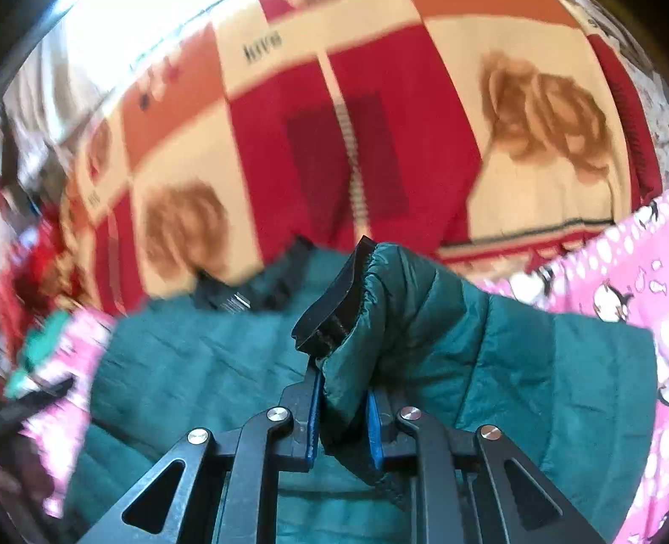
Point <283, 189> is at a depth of 27 cm.
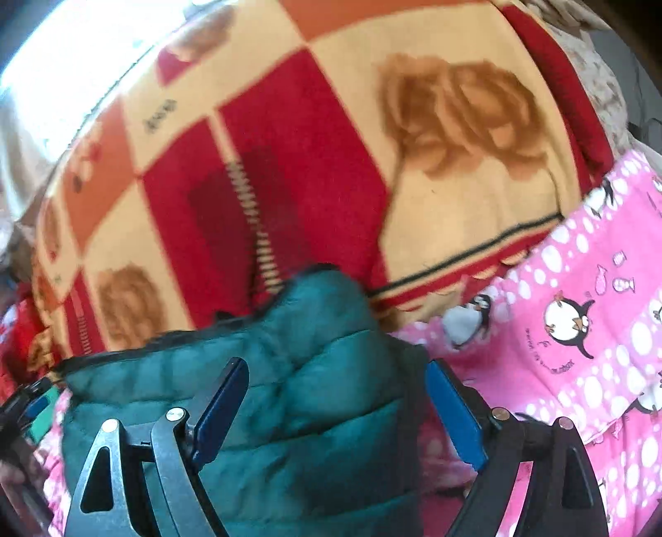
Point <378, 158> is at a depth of 20 cm.
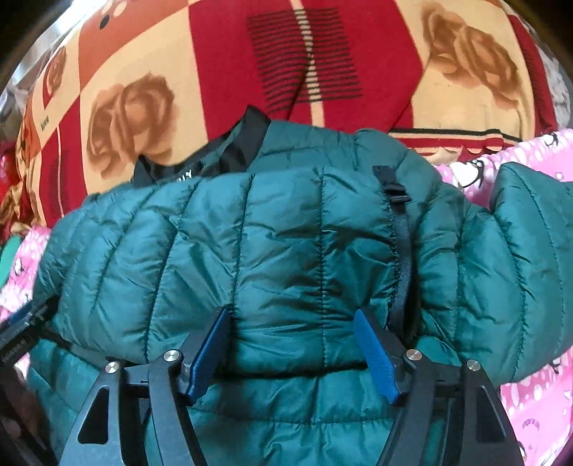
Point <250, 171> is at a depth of 18 cm.
